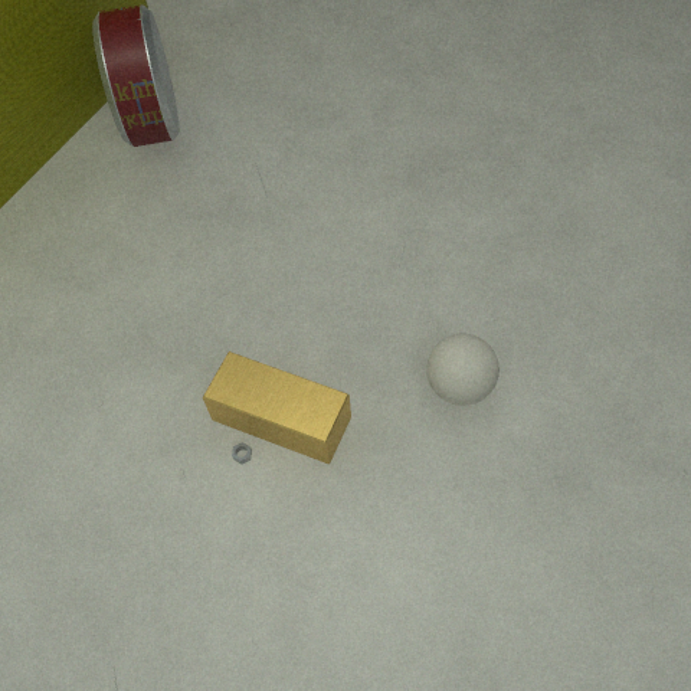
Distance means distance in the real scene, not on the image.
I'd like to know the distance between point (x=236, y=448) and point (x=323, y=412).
5.5 cm
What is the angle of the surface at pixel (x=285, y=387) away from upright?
90°
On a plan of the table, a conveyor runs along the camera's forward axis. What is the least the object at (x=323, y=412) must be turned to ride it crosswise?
23°
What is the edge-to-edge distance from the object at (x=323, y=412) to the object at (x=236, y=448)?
0.7 cm
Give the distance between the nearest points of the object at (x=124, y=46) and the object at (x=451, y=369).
22.8 cm
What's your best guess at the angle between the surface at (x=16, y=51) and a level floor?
90°
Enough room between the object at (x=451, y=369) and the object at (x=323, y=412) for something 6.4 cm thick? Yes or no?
No
